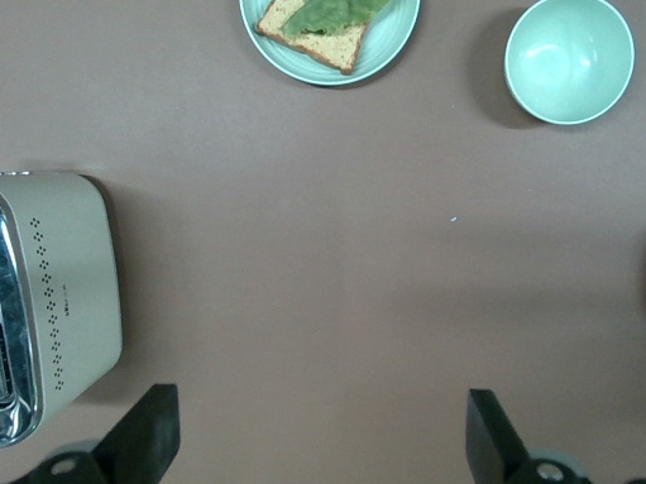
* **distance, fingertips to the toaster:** 39.5 cm
